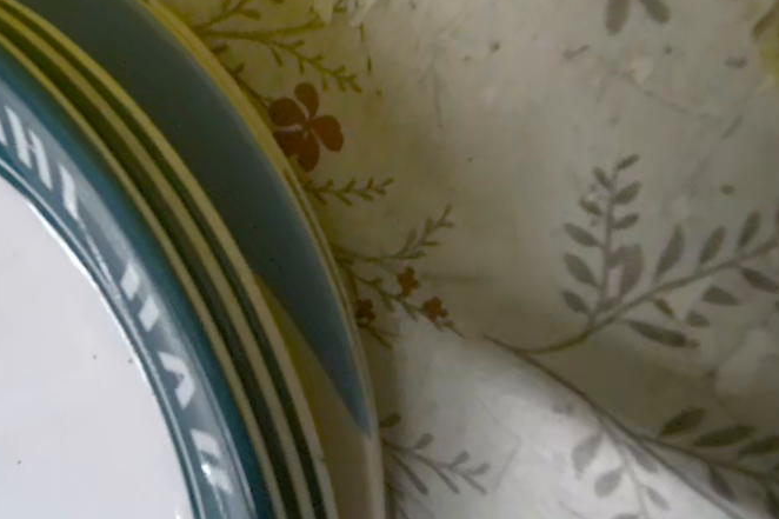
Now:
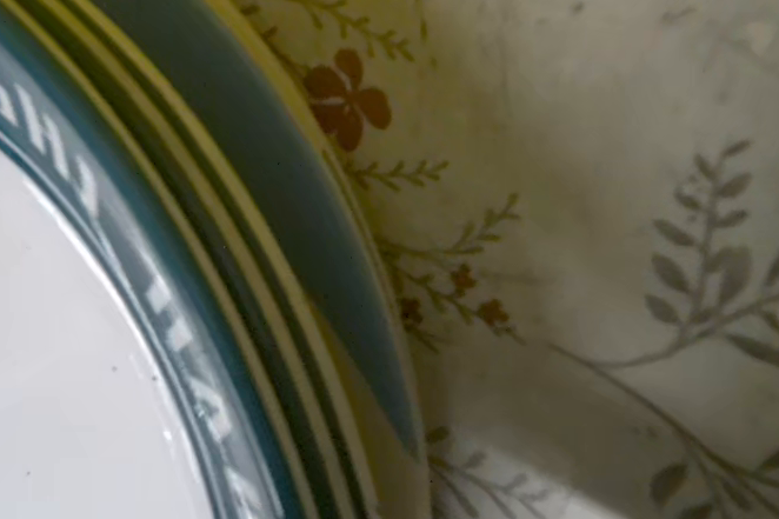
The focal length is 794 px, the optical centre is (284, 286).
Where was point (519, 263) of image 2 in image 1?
[454, 264]
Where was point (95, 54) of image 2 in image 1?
[87, 88]
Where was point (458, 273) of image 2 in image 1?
[404, 275]
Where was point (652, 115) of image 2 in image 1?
[559, 136]
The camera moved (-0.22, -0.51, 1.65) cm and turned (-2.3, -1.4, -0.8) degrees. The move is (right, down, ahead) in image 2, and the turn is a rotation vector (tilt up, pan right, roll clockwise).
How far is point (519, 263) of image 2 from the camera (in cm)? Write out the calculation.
Match in image 1: (454, 264)
Lens distortion: small
Without the rotation = (454, 264) rotated by (2.3, 1.4, 0.8) degrees = (475, 234)
Shift in x = 475 - 519 = -44 px
Pixels from centre = 475 - 284 = 191 px
Depth = (focal length * move right - pixels from centre * move ahead) / shift = (794 * (-0.22) - 191 * 1.65) / (-44) = (-174.68 - 315.15) / (-44) = -489.83 / (-44) = 11.1 cm
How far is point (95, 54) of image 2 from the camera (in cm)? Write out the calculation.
Match in image 1: (87, 88)
Lens distortion: small, but non-square pixels can throw off triangulation
Estimated depth: about 9.6 cm
